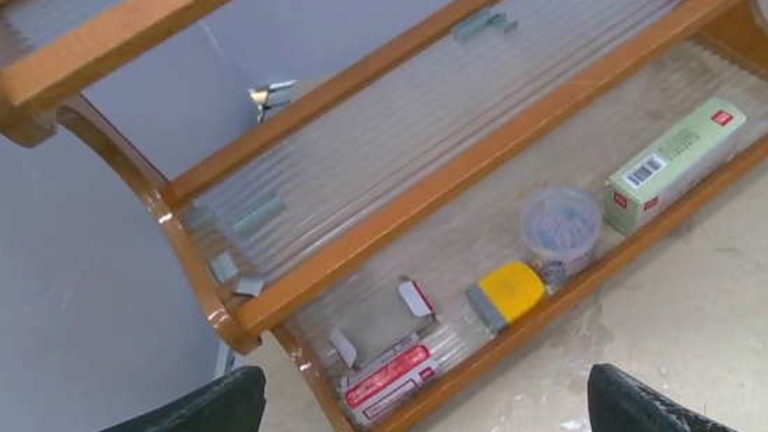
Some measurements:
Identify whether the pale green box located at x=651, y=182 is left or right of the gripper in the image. right
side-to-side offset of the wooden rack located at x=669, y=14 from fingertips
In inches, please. right: 5.7 inches
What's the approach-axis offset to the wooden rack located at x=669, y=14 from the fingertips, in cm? roughly 27.0 centimetres
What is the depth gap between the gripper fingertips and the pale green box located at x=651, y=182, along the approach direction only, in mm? roughly 244 millimetres
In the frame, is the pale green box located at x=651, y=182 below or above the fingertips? above
